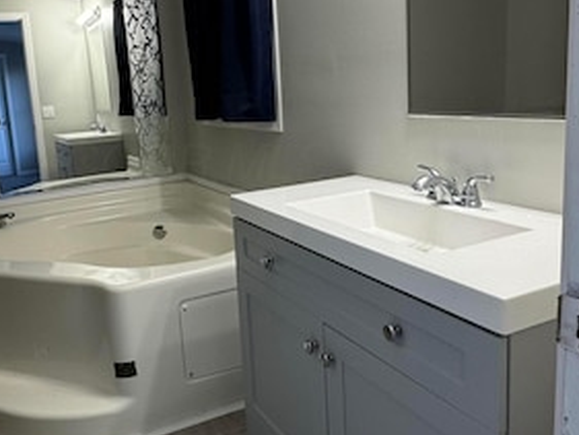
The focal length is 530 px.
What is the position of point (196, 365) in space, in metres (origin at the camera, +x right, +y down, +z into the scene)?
(-0.36, 0.54, 2.00)

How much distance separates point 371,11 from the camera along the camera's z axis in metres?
1.69

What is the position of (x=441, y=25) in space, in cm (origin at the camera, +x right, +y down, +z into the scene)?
(41, -54, 153)

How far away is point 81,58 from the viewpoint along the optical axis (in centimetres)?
313

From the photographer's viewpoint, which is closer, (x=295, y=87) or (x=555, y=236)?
(x=555, y=236)

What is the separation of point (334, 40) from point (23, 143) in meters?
2.05

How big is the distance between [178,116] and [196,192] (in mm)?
505

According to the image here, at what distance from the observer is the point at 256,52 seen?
7.25ft

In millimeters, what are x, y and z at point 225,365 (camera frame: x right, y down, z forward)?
(-266, 548, 2066)

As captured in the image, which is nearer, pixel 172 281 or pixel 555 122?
pixel 555 122

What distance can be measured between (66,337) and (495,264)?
1.56 metres

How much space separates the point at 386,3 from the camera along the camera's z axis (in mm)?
1636

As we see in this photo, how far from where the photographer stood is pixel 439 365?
3.33ft

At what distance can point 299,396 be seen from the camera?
4.78 ft

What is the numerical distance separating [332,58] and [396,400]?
119 centimetres

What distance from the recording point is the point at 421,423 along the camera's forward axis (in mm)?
1093

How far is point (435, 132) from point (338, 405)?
78 cm

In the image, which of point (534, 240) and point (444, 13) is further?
point (444, 13)

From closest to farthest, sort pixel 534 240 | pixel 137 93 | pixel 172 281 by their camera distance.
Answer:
pixel 534 240
pixel 172 281
pixel 137 93

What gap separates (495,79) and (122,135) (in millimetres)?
2371

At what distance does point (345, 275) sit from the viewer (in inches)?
46.1

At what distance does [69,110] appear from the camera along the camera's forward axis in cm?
315

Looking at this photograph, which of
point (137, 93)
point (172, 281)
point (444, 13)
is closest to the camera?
point (444, 13)
